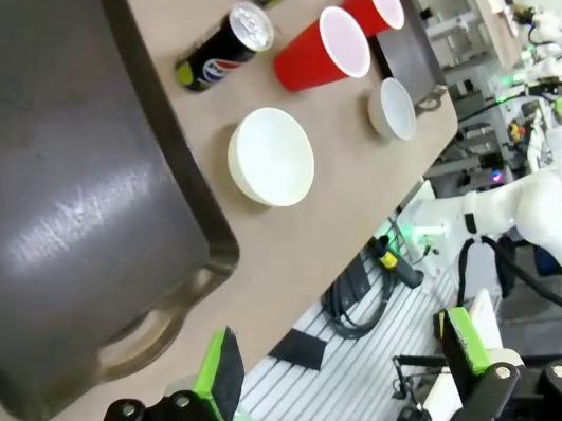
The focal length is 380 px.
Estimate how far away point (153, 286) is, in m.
0.341
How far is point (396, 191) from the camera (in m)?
0.760
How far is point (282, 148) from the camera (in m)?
0.463
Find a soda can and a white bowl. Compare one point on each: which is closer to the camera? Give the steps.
Soda can: pixel (243, 33), depth ~ 33.9 cm
White bowl: pixel (270, 148), depth ~ 45.1 cm
Comparison: 33.9 < 45.1
Closer to the camera: soda can
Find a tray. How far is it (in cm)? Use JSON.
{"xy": [107, 236], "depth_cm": 31.0}
